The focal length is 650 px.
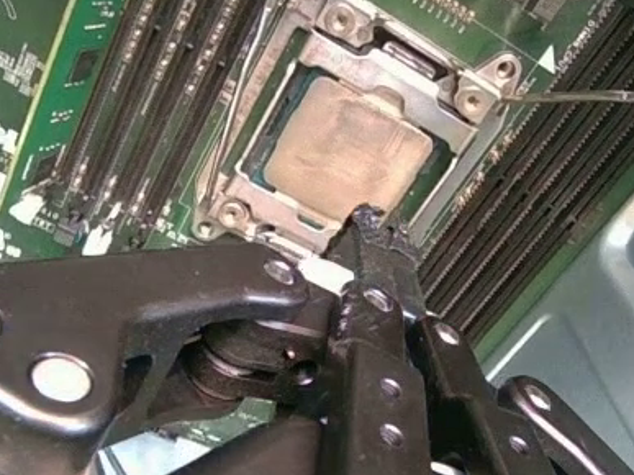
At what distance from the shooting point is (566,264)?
0.23 m

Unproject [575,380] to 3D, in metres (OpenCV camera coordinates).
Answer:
(0.082, 0.046, 0.203)

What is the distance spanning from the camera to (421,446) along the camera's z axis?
0.267 ft

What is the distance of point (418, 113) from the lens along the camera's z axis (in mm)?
198

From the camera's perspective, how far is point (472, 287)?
0.768ft

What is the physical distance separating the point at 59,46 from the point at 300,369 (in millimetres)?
107

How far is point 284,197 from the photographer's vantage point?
0.21 meters

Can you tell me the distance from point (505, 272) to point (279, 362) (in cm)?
14.1

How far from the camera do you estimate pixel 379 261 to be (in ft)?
0.47

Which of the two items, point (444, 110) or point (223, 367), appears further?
point (444, 110)

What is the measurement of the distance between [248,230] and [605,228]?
0.403ft

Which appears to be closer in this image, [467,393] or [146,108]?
[467,393]

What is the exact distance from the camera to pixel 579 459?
0.10 meters

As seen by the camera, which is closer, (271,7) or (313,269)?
(313,269)

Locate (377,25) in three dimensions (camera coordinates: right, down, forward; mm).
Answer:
(18, -61, 193)

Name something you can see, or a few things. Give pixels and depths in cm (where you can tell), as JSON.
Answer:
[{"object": "thin locking lever", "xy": [623, 95]}, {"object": "cpu cover", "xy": [336, 49], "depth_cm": 19.1}]

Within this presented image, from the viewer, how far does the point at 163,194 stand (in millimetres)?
218
